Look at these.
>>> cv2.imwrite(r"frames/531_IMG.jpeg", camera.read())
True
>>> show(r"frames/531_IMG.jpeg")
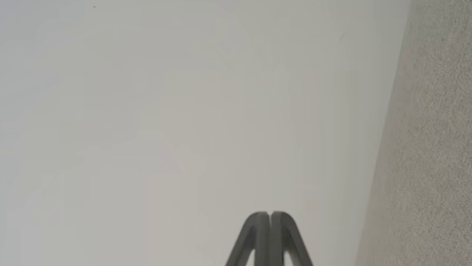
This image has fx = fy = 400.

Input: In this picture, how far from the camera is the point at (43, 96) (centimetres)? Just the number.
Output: 56.7
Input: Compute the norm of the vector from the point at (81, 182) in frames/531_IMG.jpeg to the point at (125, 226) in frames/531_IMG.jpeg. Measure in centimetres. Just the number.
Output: 9.0
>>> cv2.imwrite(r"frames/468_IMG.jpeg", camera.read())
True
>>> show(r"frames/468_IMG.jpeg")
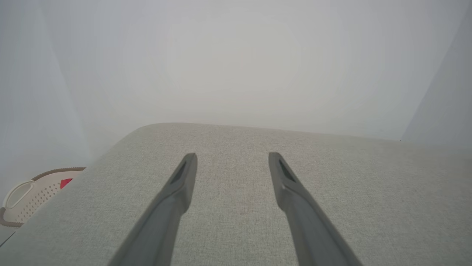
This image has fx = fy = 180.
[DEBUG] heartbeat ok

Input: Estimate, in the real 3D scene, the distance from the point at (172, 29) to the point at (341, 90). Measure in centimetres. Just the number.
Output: 62.2
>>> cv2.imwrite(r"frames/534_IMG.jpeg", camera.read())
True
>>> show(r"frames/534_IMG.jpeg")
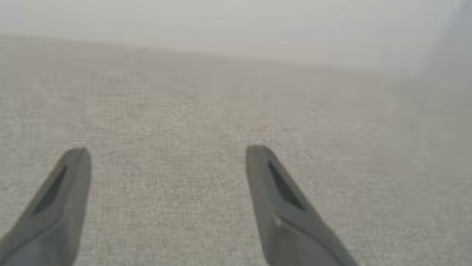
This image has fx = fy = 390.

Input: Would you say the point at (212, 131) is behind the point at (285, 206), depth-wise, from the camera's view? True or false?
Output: True.
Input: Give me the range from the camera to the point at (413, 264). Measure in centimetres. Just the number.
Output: 24.0
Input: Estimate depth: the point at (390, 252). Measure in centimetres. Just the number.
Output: 24.1
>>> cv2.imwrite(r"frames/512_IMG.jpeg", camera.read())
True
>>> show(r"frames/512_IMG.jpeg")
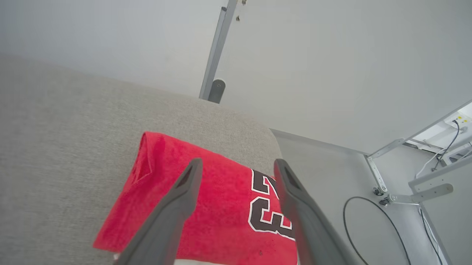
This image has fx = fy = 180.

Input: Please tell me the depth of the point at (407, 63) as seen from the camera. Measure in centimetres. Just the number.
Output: 56.4
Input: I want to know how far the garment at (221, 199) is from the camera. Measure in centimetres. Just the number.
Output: 20.7
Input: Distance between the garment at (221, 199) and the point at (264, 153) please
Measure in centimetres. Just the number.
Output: 15.6
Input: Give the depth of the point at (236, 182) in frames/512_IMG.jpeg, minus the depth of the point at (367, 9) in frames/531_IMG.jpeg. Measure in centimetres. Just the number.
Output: -33.3
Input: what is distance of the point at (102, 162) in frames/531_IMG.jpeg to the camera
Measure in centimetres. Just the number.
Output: 58.7
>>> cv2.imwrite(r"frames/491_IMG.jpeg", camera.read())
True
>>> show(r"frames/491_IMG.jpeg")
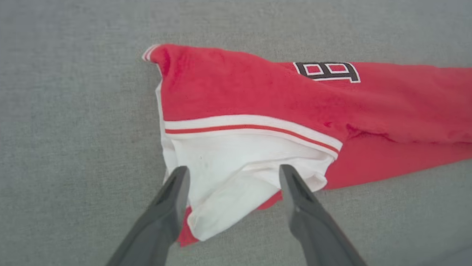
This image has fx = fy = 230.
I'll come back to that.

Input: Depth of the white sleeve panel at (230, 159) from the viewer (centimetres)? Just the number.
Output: 19.4
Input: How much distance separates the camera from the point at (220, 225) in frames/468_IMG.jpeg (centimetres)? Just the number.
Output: 23.9
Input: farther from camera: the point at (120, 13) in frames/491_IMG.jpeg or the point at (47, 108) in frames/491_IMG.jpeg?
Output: point at (120, 13) in frames/491_IMG.jpeg
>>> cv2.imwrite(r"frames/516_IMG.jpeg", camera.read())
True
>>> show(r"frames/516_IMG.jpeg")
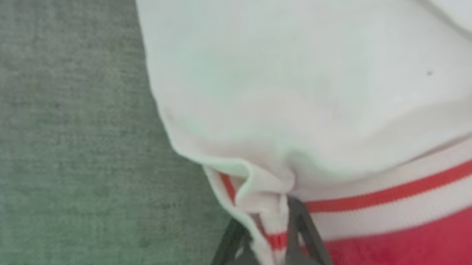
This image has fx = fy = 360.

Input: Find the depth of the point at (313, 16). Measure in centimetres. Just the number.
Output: 8.6
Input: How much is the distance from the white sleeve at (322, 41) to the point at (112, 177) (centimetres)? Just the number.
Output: 5.9
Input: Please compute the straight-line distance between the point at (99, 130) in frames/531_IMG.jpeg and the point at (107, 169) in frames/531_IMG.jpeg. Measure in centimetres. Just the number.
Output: 5.8
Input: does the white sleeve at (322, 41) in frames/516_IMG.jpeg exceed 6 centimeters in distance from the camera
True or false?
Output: True.
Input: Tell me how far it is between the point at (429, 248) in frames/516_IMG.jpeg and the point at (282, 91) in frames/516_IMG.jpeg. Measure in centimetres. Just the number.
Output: 6.2
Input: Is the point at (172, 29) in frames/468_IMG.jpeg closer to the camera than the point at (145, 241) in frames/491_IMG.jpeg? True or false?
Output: False.
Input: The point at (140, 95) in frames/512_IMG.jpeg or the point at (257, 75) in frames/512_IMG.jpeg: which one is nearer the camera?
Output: point at (140, 95) in frames/512_IMG.jpeg
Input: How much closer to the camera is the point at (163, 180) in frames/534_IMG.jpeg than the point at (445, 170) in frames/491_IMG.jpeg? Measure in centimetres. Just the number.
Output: 3.5
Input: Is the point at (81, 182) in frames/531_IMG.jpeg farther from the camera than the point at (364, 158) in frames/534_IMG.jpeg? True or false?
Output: True.
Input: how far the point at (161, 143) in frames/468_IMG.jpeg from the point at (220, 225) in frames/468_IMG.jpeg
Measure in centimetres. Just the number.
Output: 25.6
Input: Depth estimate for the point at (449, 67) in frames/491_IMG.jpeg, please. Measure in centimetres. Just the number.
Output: 30.3
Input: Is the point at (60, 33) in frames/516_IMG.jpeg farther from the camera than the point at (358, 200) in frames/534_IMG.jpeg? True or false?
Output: False.
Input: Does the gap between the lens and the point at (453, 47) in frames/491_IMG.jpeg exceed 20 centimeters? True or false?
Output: True.
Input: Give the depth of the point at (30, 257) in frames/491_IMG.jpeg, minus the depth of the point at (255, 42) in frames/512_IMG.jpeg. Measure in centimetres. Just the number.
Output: -31.6
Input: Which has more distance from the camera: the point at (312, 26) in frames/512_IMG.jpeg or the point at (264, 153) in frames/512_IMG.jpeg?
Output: point at (312, 26) in frames/512_IMG.jpeg
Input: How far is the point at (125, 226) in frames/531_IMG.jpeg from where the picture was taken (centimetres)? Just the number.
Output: 61.3
